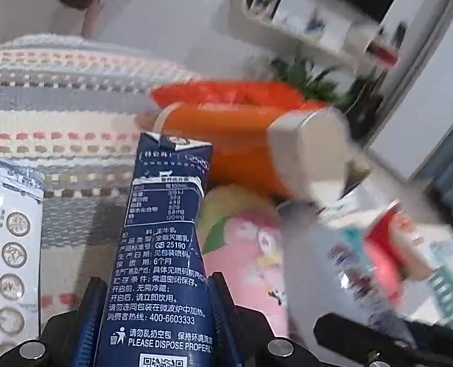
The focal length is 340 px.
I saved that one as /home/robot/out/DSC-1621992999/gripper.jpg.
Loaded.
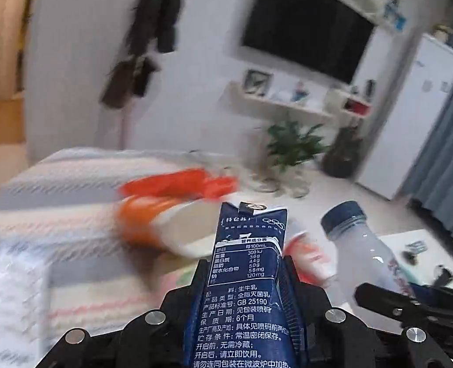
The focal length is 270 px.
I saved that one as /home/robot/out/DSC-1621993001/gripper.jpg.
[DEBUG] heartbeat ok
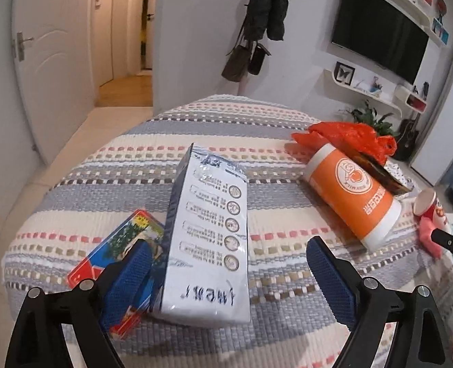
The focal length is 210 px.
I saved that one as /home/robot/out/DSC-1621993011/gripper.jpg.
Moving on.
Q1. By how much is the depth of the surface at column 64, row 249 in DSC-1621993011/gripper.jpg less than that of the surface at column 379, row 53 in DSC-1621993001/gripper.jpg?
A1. 1.87 m

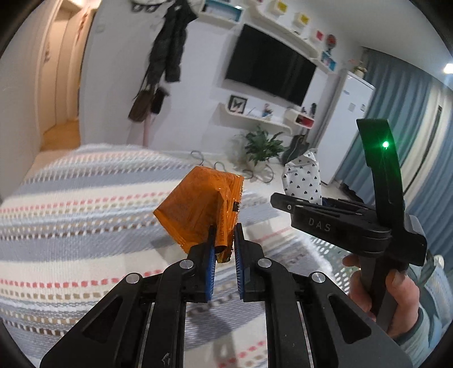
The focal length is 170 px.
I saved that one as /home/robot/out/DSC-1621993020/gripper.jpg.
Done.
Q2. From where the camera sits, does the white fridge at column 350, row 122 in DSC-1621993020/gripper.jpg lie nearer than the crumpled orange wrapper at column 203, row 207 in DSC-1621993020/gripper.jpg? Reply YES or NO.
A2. NO

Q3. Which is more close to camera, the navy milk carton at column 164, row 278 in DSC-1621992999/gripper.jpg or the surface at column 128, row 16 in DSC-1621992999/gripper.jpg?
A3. the navy milk carton at column 164, row 278 in DSC-1621992999/gripper.jpg

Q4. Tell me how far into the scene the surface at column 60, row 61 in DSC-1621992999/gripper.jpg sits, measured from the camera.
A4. 0.29 m

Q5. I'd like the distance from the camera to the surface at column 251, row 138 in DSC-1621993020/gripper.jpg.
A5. 1.80 m

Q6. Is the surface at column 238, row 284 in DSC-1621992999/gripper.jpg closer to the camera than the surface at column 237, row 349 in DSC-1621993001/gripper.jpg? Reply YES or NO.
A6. NO

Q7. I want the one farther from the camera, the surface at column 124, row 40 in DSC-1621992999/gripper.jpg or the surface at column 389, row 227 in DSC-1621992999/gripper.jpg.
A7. the surface at column 124, row 40 in DSC-1621992999/gripper.jpg

